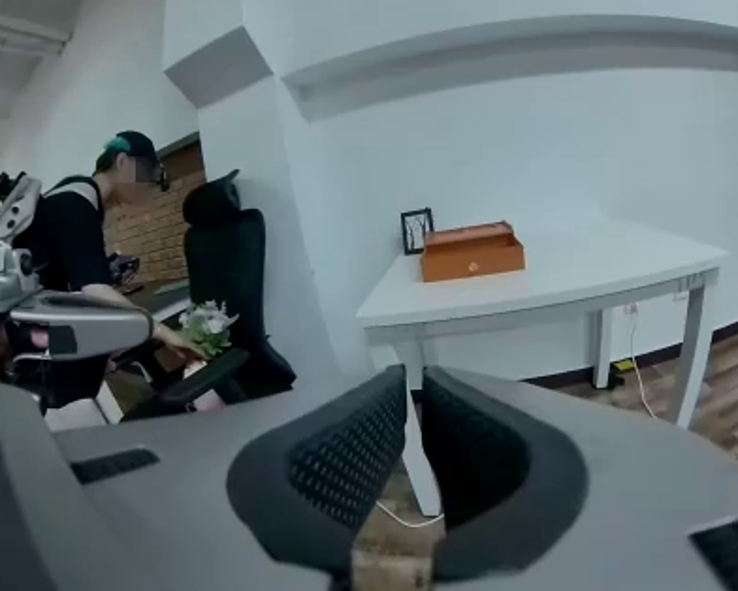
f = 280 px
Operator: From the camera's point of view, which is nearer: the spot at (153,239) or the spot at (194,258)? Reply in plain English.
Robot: Looks like the spot at (194,258).
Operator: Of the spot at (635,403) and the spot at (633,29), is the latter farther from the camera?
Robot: No
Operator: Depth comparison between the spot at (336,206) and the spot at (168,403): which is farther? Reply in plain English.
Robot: The more distant is the spot at (336,206).
